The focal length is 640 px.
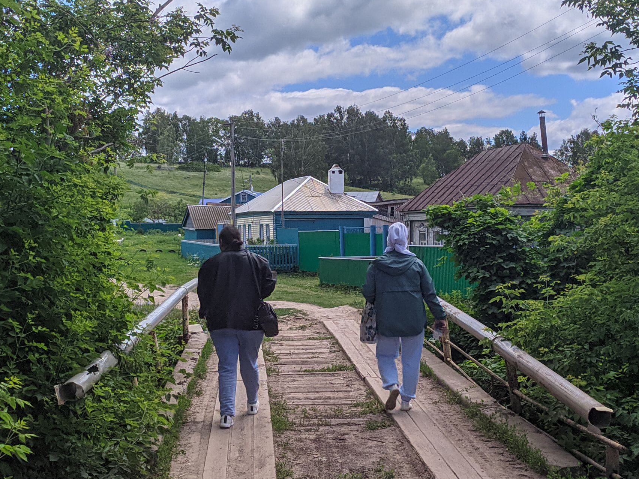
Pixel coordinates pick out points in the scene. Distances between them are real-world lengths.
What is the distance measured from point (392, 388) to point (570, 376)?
61.3 inches

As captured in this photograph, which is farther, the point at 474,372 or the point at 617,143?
the point at 474,372

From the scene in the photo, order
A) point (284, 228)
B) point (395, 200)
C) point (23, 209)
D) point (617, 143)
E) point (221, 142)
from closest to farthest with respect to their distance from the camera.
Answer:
point (23, 209)
point (617, 143)
point (284, 228)
point (221, 142)
point (395, 200)

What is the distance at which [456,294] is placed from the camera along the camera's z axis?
36.1ft

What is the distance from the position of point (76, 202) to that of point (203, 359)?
4.75 meters

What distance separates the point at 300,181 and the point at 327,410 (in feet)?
111

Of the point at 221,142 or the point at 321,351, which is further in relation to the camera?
the point at 221,142

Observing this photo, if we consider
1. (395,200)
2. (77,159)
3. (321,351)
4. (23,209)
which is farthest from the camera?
(395,200)

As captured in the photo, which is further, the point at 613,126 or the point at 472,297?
the point at 472,297

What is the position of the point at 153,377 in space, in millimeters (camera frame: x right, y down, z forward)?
(-1371, 1149, 5315)

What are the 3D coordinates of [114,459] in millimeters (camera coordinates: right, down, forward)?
(-1224, 1312, 3823)

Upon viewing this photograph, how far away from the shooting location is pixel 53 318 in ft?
12.2

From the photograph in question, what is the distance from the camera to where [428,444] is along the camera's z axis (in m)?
4.93

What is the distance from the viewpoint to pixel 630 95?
27.7 ft

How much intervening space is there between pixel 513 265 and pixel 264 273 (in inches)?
173

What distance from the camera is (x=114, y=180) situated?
15.6ft

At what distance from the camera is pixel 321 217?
3562 centimetres

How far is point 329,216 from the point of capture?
35.9 meters

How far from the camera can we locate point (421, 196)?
27.0 meters

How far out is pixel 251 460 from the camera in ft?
15.2

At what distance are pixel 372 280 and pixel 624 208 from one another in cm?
224

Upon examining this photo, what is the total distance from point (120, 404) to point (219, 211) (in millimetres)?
48699

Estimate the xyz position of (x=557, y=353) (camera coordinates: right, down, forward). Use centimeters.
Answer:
(205, 98, 546)
